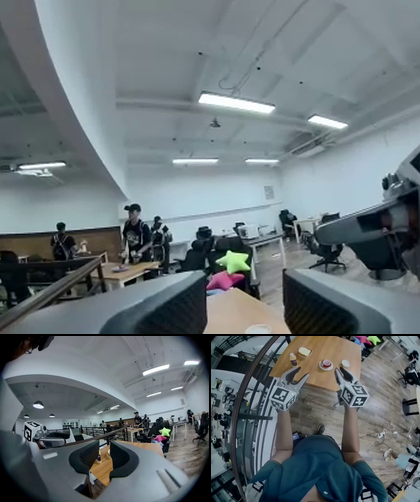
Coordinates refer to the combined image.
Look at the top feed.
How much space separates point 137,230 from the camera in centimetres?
284.0

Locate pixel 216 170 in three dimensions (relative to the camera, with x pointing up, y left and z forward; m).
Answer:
(-0.130, -0.236, 6.689)

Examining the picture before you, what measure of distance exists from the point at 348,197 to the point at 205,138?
4.532 meters

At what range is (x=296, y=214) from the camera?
6.103 m

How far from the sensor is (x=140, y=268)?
7.436 ft

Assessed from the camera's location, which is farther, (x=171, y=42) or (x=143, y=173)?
(x=143, y=173)

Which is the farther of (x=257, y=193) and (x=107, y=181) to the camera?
(x=257, y=193)

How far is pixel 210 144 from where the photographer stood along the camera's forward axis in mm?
5558

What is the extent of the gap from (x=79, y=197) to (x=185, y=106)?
168.22 inches

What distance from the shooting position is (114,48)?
2.351m

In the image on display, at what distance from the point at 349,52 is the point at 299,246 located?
518.5 centimetres

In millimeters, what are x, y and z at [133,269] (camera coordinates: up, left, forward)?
(-1356, 1084, 2251)

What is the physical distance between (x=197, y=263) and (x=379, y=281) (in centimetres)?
247.0

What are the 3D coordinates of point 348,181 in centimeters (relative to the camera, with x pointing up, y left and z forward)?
(-37.6, -400.8, 441.5)

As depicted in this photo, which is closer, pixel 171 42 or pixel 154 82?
pixel 171 42

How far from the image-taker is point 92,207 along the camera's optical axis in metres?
5.204

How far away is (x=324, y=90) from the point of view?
3.577 meters

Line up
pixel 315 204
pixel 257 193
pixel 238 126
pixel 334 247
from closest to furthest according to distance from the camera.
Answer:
pixel 334 247
pixel 238 126
pixel 315 204
pixel 257 193

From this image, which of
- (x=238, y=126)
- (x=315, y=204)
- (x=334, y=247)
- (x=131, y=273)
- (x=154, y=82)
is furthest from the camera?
(x=315, y=204)

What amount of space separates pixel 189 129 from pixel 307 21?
3.479 m

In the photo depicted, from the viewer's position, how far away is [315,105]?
164.67 inches

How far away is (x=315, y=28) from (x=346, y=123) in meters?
2.294

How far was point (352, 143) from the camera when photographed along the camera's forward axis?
4.359 metres
